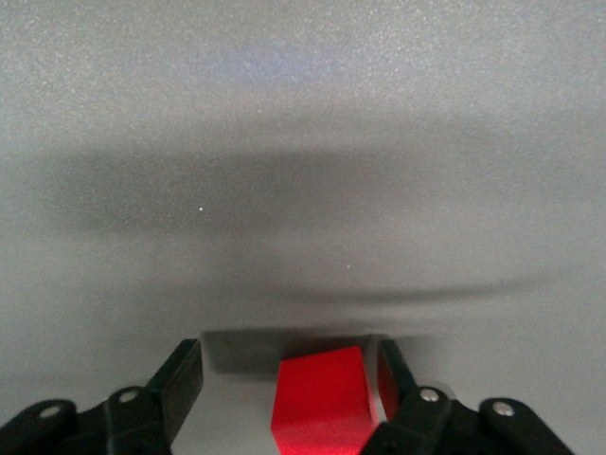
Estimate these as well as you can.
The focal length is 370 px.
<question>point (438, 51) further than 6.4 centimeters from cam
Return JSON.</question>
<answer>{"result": true}</answer>
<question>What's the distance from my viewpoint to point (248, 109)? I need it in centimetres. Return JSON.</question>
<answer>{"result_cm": 12.4}</answer>
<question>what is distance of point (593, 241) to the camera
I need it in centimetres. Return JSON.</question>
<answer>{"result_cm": 13.7}</answer>
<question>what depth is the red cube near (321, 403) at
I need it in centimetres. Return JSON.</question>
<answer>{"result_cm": 12.4}</answer>
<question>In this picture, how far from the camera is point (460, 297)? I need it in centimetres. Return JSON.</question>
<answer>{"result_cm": 14.4}</answer>
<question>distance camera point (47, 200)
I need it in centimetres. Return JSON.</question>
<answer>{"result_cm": 13.5}</answer>
